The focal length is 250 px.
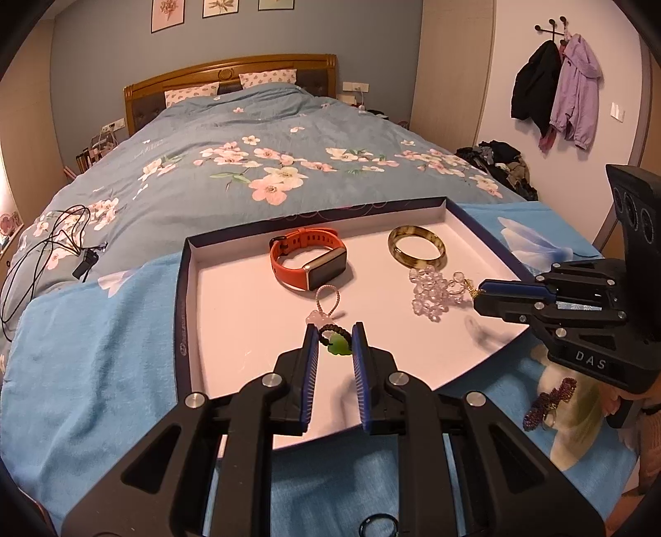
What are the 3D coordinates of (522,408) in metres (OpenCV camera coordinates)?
(0.143, 0.108, 0.130)

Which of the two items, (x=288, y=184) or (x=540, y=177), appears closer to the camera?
(x=288, y=184)

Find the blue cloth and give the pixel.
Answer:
[83, 364]

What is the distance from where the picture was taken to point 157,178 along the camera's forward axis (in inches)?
18.73

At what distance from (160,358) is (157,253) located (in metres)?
0.238

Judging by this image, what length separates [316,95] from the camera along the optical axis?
174.8 centimetres

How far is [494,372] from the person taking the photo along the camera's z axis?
156 mm

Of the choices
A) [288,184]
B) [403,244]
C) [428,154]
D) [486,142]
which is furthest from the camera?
[486,142]

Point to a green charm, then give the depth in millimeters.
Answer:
(338, 343), 131 millimeters

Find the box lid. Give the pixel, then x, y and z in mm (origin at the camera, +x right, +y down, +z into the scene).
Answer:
(180, 289), at (-115, 17, 165)

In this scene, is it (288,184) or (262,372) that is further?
(288,184)

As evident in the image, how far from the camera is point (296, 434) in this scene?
0.068 meters

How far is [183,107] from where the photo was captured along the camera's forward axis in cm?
126.2

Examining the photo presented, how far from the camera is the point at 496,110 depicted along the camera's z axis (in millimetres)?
1302

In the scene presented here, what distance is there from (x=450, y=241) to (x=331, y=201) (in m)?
0.243

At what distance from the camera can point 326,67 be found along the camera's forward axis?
5.388 ft

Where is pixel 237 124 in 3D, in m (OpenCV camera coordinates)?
(-0.440, -0.650, 0.973)

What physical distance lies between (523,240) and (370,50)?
2351 mm

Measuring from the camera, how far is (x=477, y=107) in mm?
1445

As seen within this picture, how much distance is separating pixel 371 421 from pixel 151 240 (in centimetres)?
41.3
